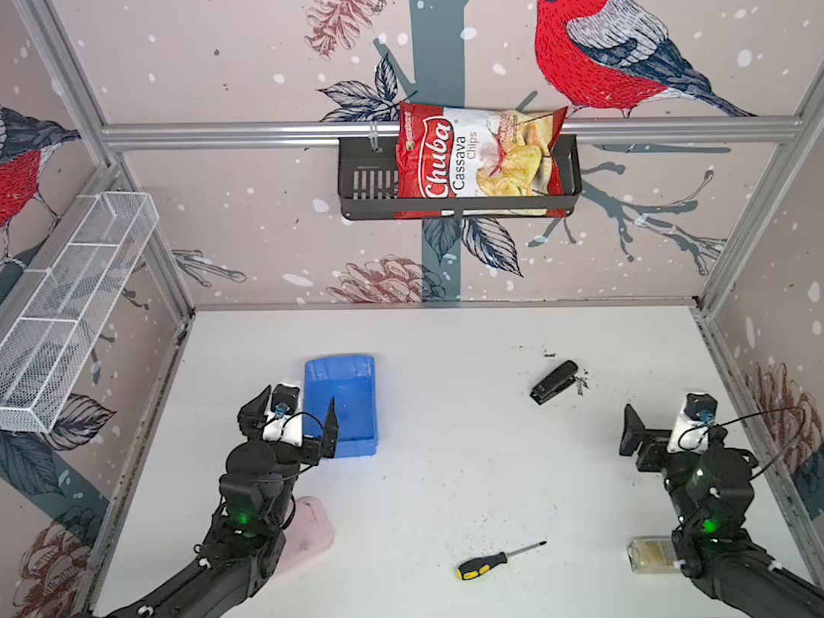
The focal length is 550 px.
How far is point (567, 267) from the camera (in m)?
1.209
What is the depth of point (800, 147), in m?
0.960
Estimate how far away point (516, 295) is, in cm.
125.3
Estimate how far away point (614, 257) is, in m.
1.190
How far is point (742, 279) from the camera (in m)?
1.185
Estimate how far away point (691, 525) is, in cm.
66.9
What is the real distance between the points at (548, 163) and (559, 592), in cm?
67.8
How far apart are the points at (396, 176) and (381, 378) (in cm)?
38.9
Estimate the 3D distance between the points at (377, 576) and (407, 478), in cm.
17.5
